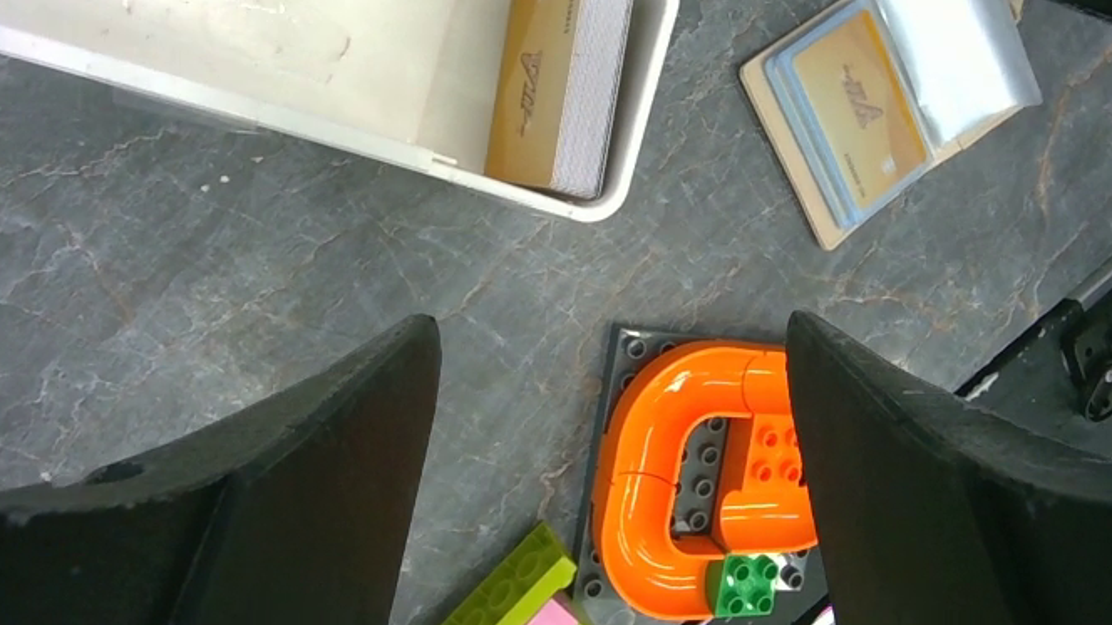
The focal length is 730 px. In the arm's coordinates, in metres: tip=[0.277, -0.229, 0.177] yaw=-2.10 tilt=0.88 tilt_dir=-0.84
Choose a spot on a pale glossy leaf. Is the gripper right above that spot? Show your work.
Pale glossy leaf: at (953, 34)
Where the gripper would land: (474, 258)
Error right in the picture: about 0.245 m
Error up in the picture: about 0.108 m
Picture right, in the arm's axes = (cos(yaw), sin(yaw)) = (cos(-2.10), sin(-2.10)) = (-0.505, -0.863)
Picture up, in the arm's axes = (-sin(yaw), cos(yaw)) = (0.863, -0.505)
Move = error right * picture right + error up * picture up = 0.245 * (-0.505, -0.863) + 0.108 * (0.863, -0.505) = (-0.031, -0.266) m
Goal = tip + move = (0.277, -0.229) + (-0.031, -0.266) = (0.246, -0.495) m
Length of the move = sqrt((-0.031)^2 + (-0.266)^2) = 0.268 m
Lined up (within 0.02 m)? 0.268 >= 0.02, so no
